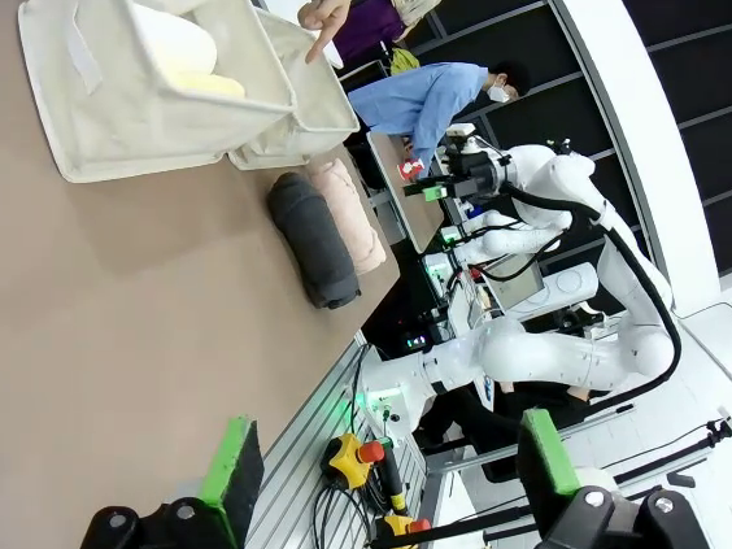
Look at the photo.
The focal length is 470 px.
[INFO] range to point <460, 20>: 3.75 m
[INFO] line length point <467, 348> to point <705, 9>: 4.25 m
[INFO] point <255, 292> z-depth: 0.58 m
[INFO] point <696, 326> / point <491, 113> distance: 2.57 m
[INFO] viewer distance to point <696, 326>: 3.23 m
